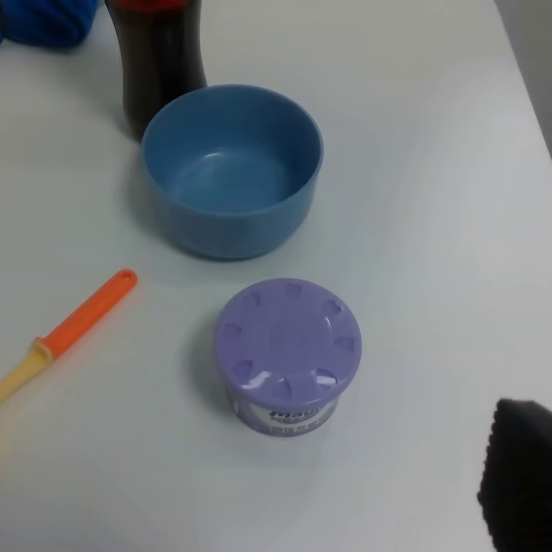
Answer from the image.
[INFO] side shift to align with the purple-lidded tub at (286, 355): 3.5 cm to the right.
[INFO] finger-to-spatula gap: 30.8 cm.
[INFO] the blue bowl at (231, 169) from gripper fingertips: 38.8 cm.
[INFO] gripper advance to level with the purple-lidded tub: 20.9 cm.
